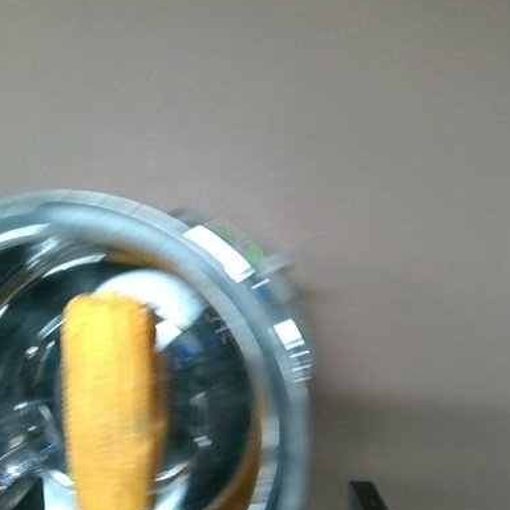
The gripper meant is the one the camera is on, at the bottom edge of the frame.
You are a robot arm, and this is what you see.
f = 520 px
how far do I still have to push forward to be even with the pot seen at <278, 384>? roughly 2.8 inches
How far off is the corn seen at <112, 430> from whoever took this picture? roughly 11.0 inches
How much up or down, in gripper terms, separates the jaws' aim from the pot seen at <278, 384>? 0.6 inches up
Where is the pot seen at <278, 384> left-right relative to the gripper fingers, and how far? 1.2 inches to the right
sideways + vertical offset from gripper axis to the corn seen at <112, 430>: 2.2 inches to the left and 0.8 inches down
